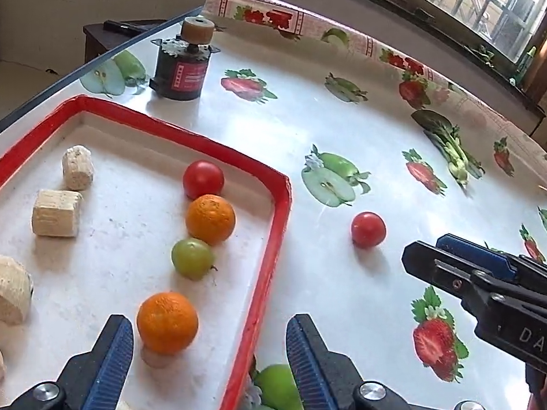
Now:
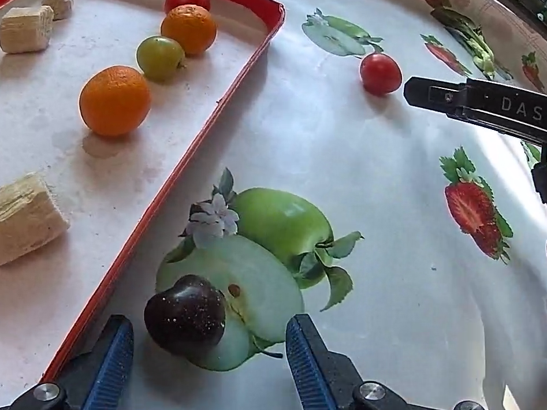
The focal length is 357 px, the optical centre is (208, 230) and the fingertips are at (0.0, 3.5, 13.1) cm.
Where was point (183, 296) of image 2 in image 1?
out of view
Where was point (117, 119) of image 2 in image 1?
[171, 343]
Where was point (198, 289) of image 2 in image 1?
out of view
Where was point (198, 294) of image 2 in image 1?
out of view
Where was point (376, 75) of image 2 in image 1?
[366, 235]
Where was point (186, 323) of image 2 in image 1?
out of view
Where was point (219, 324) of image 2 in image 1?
out of view
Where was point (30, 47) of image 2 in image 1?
[63, 236]
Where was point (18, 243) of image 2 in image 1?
out of view
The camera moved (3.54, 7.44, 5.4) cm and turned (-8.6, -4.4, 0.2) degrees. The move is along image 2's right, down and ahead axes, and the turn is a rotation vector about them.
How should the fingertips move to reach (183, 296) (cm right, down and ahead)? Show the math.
In image 1: out of view, so can't triangulate
Depth by eye ~ 11.5 cm
Right of the camera = (x - centre x) * depth / focal length = (183 - 208) * 11.5 / 357 = -0.8 cm
Down from the camera = (y - centre y) * depth / focal length = (296 - 230) * 11.5 / 357 = 2.1 cm
Offset = (right, down, depth) - fingertips = (-0.8, 2.1, 11.5) - (0.0, 3.5, 13.1) = (-0.8, -1.4, -1.6) cm
Would the fingertips close on that exact spot? maybe
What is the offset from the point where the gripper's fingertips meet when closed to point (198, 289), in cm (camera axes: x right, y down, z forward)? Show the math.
In image 1: out of view, so can't triangulate
Depth by eye ~ 11.8 cm
Right of the camera = (x - centre x) * depth / focal length = (198 - 208) * 11.8 / 357 = -0.3 cm
Down from the camera = (y - centre y) * depth / focal length = (289 - 230) * 11.8 / 357 = 2.0 cm
Offset = (right, down, depth) - fingertips = (-0.3, 2.0, 11.8) - (0.0, 3.5, 13.1) = (-0.3, -1.5, -1.3) cm
Would the fingertips close on that exact spot? no
